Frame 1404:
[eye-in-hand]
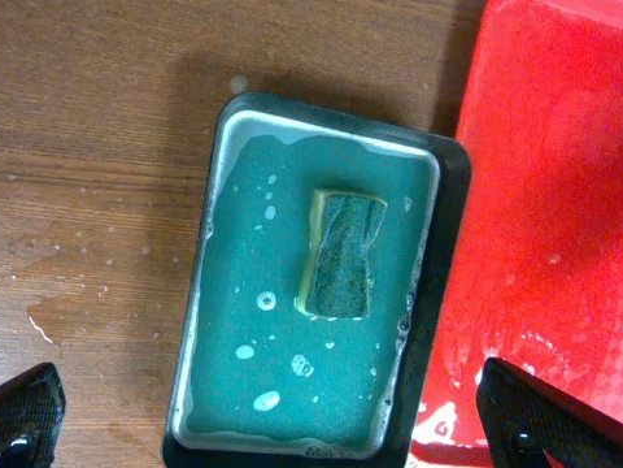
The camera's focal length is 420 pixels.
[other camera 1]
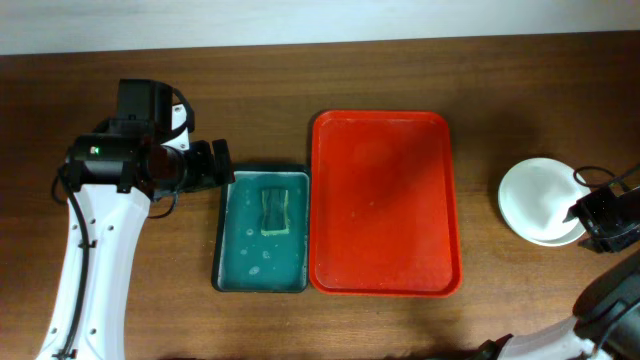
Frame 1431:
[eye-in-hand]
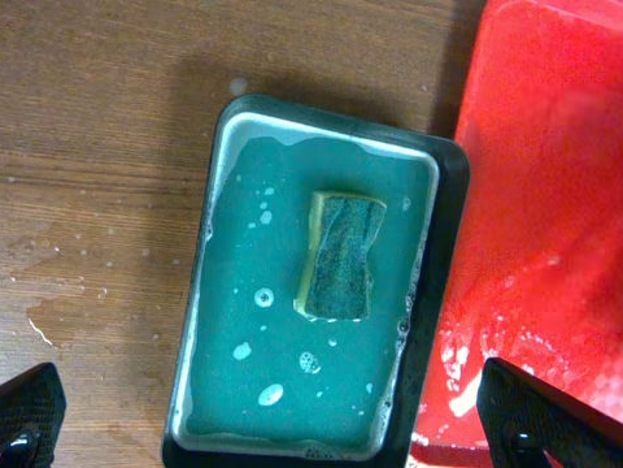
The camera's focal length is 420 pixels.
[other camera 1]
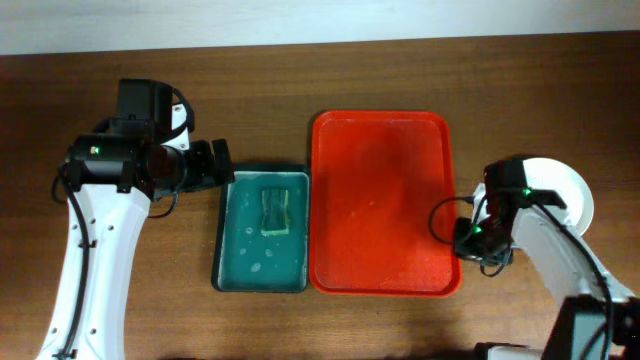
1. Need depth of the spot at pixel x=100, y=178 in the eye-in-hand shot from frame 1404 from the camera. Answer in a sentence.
The spot at pixel x=100, y=178 in the eye-in-hand shot from frame 1404 appears at a camera distance of 289 mm.
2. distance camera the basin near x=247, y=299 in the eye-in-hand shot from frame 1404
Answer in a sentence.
The camera is separated from the basin near x=247, y=299 in the eye-in-hand shot from frame 1404 by 319 mm.
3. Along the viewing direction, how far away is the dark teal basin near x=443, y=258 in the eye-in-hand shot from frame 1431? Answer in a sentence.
The distance from the camera to the dark teal basin near x=443, y=258 in the eye-in-hand shot from frame 1431 comes out to 340 mm.
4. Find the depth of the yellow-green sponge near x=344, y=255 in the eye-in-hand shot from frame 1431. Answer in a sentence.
The yellow-green sponge near x=344, y=255 in the eye-in-hand shot from frame 1431 appears at a camera distance of 320 mm.
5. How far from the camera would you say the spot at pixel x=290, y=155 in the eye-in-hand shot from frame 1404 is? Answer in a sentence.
As far as I can tell, the spot at pixel x=290, y=155 in the eye-in-hand shot from frame 1404 is 316 mm from the camera.
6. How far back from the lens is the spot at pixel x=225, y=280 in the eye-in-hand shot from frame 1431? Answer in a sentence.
The spot at pixel x=225, y=280 in the eye-in-hand shot from frame 1431 lies at roughly 313 mm from the camera.
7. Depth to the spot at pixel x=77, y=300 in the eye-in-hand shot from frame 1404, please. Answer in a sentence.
The camera is separated from the spot at pixel x=77, y=300 in the eye-in-hand shot from frame 1404 by 292 mm.
